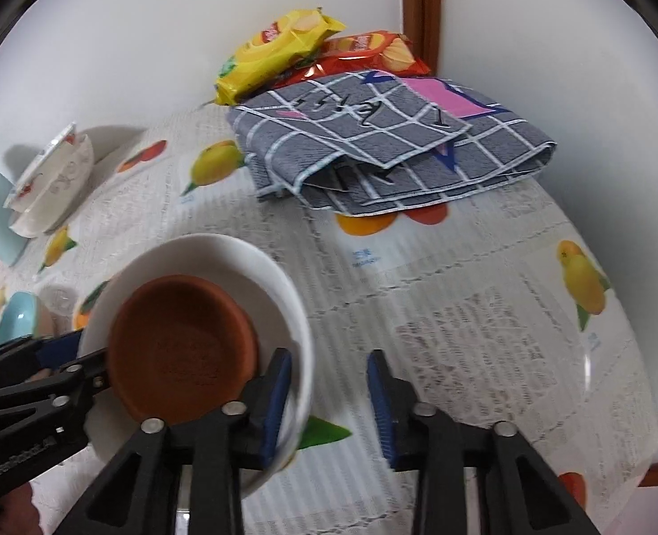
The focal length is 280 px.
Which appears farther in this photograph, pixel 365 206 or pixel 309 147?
pixel 365 206

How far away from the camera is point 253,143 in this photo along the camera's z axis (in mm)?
179

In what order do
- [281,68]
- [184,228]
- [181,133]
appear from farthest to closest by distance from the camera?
1. [181,133]
2. [281,68]
3. [184,228]

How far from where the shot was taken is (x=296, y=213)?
0.193m

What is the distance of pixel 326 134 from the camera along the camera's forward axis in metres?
0.186

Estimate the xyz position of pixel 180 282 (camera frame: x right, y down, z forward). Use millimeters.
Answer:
(-66, 6, 111)

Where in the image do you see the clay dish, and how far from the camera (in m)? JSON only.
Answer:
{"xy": [181, 336], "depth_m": 0.113}

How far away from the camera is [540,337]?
0.127 meters

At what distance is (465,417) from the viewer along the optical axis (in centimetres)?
11.4

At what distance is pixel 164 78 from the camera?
317mm

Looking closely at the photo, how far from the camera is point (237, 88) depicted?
283 millimetres

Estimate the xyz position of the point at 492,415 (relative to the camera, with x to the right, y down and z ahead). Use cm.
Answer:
(8.7, 7.6, 11.1)

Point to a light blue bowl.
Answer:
(21,318)

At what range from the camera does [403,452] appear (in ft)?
0.177

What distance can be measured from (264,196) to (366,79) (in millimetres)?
163

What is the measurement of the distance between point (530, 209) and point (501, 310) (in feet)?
0.350

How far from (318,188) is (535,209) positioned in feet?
0.592

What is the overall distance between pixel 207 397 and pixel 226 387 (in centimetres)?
1.1
